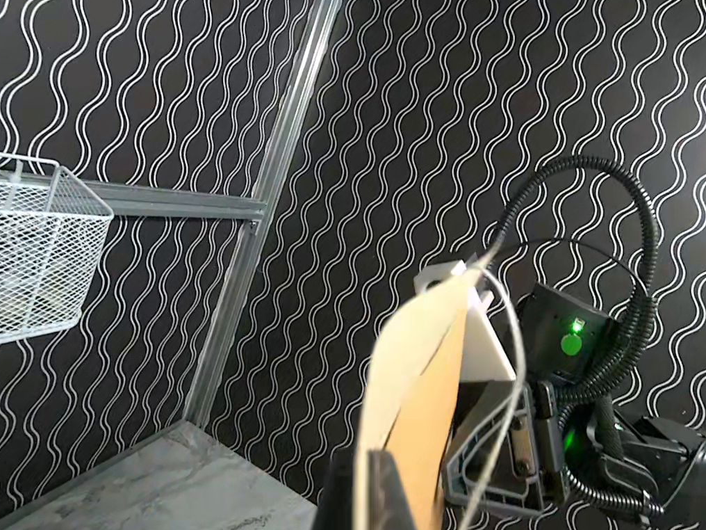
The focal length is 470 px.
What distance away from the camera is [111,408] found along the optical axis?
769mm

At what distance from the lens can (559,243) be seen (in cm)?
70.5

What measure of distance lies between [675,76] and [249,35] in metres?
0.640

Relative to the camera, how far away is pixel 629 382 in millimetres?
685

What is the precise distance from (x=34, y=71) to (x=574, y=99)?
2.291 ft

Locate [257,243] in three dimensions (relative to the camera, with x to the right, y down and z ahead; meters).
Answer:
(-0.186, -0.046, 0.920)

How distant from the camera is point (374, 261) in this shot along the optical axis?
0.837 metres

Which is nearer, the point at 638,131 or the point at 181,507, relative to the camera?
the point at 638,131

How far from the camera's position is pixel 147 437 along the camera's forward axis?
2.793 feet

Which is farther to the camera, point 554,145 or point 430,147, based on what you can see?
point 430,147

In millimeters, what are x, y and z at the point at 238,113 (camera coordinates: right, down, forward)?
(-192, -243, 773)

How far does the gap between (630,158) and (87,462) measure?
923 mm

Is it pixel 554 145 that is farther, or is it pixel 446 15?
pixel 446 15

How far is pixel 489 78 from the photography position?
2.406 feet

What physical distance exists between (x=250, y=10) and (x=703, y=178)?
705 mm

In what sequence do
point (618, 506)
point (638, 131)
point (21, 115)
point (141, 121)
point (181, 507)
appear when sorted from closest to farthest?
point (618, 506) < point (21, 115) < point (141, 121) < point (638, 131) < point (181, 507)

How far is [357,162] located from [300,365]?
1.226 ft

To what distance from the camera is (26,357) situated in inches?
23.44

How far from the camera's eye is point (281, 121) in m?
0.876

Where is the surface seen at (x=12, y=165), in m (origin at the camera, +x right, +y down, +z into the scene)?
(-0.349, -0.098, 0.485)

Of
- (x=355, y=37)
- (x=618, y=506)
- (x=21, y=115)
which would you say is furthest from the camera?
(x=355, y=37)

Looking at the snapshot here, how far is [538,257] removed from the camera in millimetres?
719

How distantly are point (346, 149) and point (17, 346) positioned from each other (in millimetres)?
553
